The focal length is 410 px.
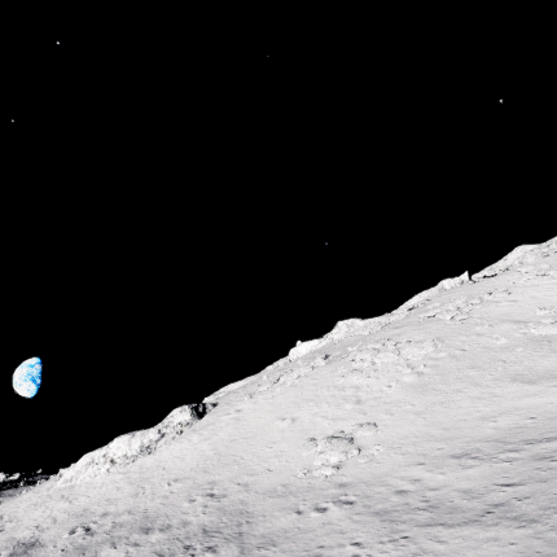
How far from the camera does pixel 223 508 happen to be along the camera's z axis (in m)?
19.4

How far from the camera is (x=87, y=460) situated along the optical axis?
118 ft

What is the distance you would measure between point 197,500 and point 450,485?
13.4m

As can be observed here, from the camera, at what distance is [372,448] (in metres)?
20.3

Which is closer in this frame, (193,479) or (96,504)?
(193,479)

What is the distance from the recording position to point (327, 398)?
29648 millimetres

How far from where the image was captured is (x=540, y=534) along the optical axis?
397 inches

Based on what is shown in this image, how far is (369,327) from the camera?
4399 centimetres

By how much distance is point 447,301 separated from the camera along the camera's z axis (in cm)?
4300

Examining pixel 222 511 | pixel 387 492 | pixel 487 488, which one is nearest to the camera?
pixel 487 488

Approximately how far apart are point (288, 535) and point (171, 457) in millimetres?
19033

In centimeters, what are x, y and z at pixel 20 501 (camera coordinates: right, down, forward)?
(-2560, 2231, 3884)

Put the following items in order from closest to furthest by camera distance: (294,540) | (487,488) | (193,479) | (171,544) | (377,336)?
(487,488) < (294,540) < (171,544) < (193,479) < (377,336)

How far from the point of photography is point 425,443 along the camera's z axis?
757 inches

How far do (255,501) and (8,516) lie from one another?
2838cm

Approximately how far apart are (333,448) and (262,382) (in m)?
20.3

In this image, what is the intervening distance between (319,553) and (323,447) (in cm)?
932

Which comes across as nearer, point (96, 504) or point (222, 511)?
point (222, 511)

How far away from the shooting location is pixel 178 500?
2234 cm

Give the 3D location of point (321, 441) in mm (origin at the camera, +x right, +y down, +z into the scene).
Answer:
(2434, 9330, 22803)

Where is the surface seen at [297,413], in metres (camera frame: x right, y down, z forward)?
(1.32, 9.91, 29.12)

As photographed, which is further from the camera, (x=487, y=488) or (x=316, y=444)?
(x=316, y=444)

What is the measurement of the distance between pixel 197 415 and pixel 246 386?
7084 mm
